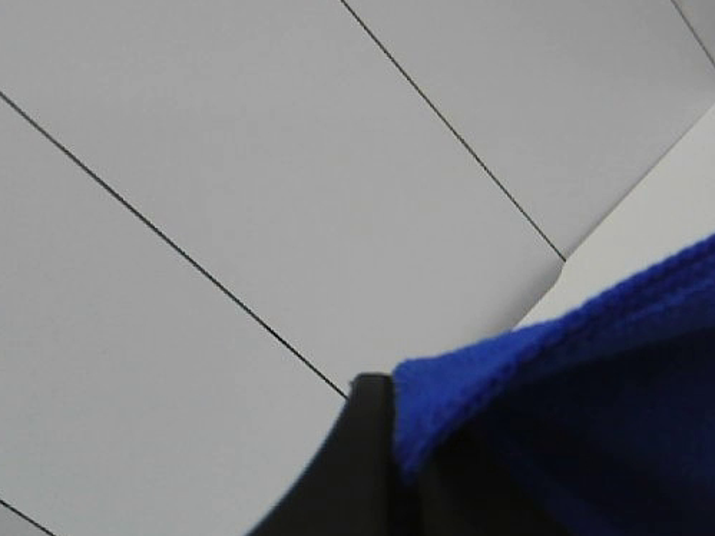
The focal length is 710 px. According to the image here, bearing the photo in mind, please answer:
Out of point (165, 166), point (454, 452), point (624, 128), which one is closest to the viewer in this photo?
point (454, 452)

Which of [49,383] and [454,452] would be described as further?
[49,383]

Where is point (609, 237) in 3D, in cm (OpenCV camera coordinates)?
(39.4, -4.8, 108.8)

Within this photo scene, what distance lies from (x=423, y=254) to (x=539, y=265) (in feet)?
0.653

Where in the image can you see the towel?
[654,414]

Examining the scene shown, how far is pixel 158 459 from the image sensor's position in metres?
1.036

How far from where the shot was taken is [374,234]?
1039 mm

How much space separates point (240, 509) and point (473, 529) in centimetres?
107.6

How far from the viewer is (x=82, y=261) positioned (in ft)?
3.115

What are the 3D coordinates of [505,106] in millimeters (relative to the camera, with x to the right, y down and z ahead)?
(222, -243, 1047)

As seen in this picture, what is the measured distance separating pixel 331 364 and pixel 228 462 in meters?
0.203

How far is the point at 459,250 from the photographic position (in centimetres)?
107.8

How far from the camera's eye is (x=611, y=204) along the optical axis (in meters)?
1.128

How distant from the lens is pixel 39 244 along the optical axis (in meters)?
0.932

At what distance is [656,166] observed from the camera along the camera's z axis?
44.34 inches

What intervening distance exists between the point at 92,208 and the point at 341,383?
16.95 inches

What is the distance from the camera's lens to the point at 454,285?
3.569 feet

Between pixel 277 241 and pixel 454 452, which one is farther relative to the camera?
pixel 277 241
